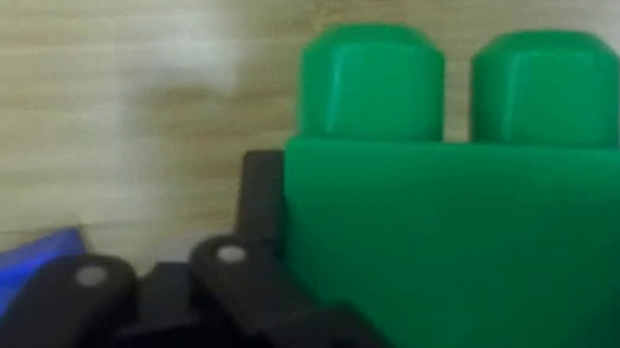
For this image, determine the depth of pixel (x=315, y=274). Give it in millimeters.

143 millimeters

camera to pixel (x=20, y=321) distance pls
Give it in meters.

0.106 meters

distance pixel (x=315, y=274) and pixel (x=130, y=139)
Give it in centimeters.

8.8 centimeters

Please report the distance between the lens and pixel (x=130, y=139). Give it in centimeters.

21.4 centimeters

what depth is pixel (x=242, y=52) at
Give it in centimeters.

21.0 centimeters

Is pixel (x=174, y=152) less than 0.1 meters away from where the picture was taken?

nope

